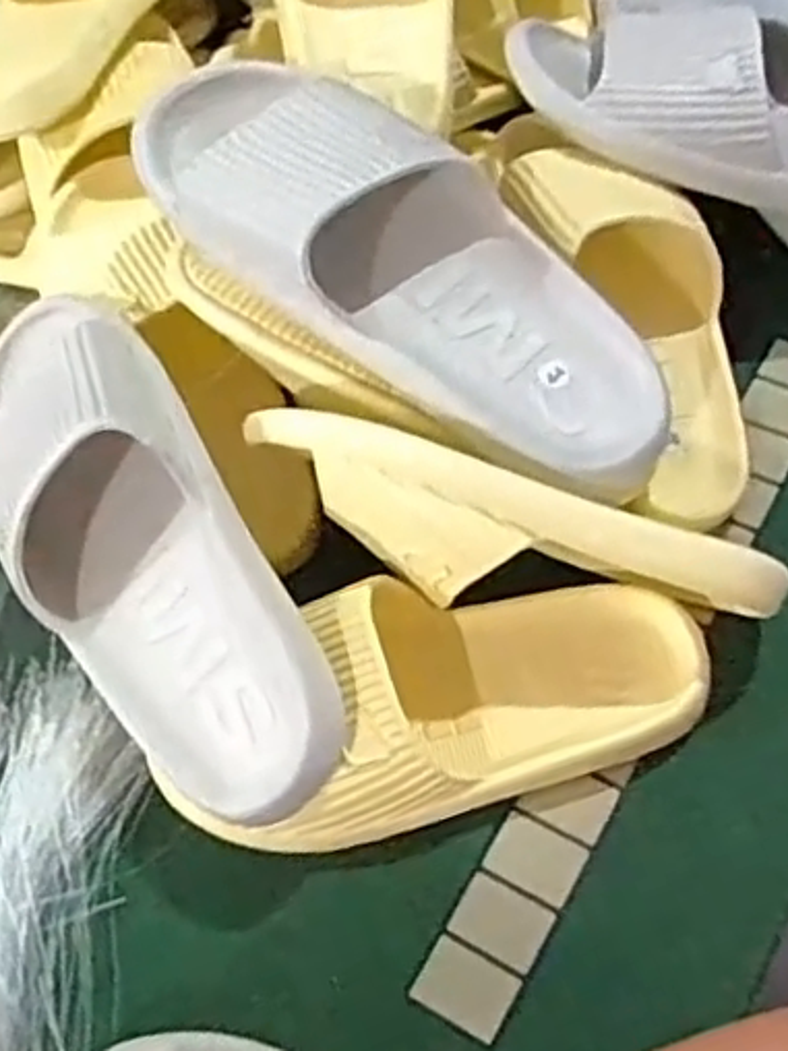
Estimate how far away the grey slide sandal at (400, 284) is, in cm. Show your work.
Endpoints: (165, 90), (666, 448)
True size ≈ 28.4 cm
Size in the image = √((666 - 165)² + (448 - 90)²) = 616 px
Focal length ≈ 1170 px
Distance from the camera = focal length · true size / size in the image = 1170 · 28.4 / 616 = 53.9 cm
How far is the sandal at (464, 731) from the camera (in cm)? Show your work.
Endpoints: (155, 781), (684, 611)
True size ≈ 25.0 cm
Size in the image = √((684 - 155)² + (781 - 611)²) = 556 px
Distance from the camera = focal length · true size / size in the image = 1170 · 25.0 / 556 = 52.6 cm
